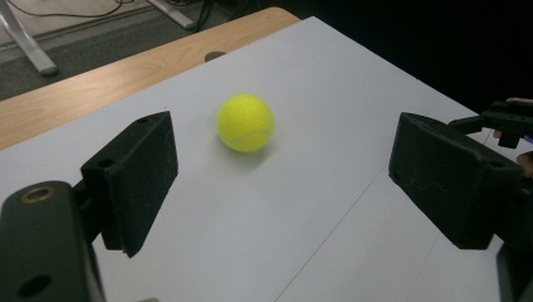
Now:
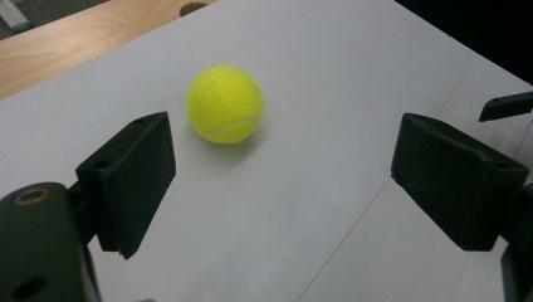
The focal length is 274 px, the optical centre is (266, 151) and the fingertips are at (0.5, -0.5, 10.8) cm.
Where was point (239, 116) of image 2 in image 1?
[257, 129]
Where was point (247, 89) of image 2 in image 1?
[263, 110]
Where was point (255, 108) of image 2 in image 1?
[269, 124]
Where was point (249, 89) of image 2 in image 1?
[265, 110]
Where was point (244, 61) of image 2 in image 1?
[257, 94]
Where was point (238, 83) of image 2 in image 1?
[257, 105]
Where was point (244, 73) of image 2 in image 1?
[261, 99]
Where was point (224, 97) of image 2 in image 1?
[247, 114]
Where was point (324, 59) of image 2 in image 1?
[322, 94]
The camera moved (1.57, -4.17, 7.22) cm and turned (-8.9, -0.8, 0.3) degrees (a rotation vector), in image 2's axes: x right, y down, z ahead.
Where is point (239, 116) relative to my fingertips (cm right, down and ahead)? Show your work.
Same point in image 1: (257, 129)
Lens distortion: small
Corrected for the turn = (257, 129) rotated by (8.9, 0.8, -0.3) degrees = (260, 85)
Shift in y = 85 − 116 = -31 px
Pixels from centre = 85 − 151 = -66 px
Depth = (focal length × move down − pixels from centre × move ahead) ÷ shift = (274 × (-4.17) − (-66) × 7.22) ÷ (-31) = (-1142.58 − (-476.52)) ÷ (-31) = -666.06 ÷ (-31) = 21.5 cm
Right of the camera = (x − centre x) × depth ÷ focal length = (239 − 266) × 21.5 ÷ 274 = -2.1 cm
Down from the camera = (y − centre y) × depth ÷ focal length = (116 − 151) × 21.5 ÷ 274 = -2.7 cm
Offset = (right, down, depth) − fingertips = (-2.1, -2.7, 21.5) − (0.5, -0.5, 10.8) = (-2.6, -2.2, 10.7) cm
Would the fingertips close on that exact spot? no
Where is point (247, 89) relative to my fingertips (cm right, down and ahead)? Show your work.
Same point in image 1: (263, 110)
Lens distortion: small
Corrected for the turn = (263, 110) rotated by (8.9, 0.8, -0.3) degrees = (266, 65)
Shift in y = 65 − 89 = -24 px
Pixels from centre = 65 − 151 = -86 px
Depth = (focal length × move down − pixels from centre × move ahead) ÷ shift = (274 × (-4.17) − (-86) × 7.22) ÷ (-24) = (-1142.58 − (-620.92)) ÷ (-24) = -521.66 ÷ (-24) = 21.7 cm
Right of the camera = (x − centre x) × depth ÷ focal length = (247 − 266) × 21.7 ÷ 274 = -1.5 cm
Down from the camera = (y − centre y) × depth ÷ focal length = (89 − 151) × 21.7 ÷ 274 = -4.9 cm
Offset = (right, down, depth) − fingertips = (-1.5, -4.9, 21.7) − (0.5, -0.5, 10.8) = (-2.0, -4.4, 10.9) cm
Would the fingertips close on that exact spot? no
